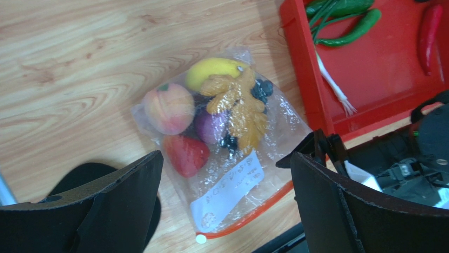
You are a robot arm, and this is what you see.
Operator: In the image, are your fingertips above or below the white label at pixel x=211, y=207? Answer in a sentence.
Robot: The fingertips appear above the white label at pixel x=211, y=207 in the image.
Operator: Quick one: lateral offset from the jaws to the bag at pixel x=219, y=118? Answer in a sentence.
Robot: The side-to-side move that centers the gripper on the bag is 0.5 inches left.
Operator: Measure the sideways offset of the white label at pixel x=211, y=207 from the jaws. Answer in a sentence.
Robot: The side offset from the fingertips to the white label at pixel x=211, y=207 works out to 0.9 inches left.
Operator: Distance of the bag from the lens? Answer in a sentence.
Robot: The z-distance from the camera to the bag is 13.2 inches.
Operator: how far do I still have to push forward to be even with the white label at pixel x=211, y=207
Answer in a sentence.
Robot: The axial distance from the jaws to the white label at pixel x=211, y=207 is 1.7 inches.
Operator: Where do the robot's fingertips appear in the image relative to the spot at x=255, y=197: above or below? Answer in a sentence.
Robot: The robot's fingertips appear above the spot at x=255, y=197 in the image.
